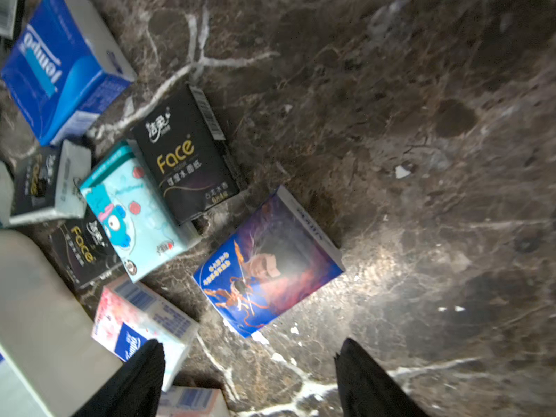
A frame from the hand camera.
(1) In the actual world, the small box at (x=136, y=316) is how far from the blue pocket tissue pack at (x=119, y=190)?
Solution: ~3.4 inches
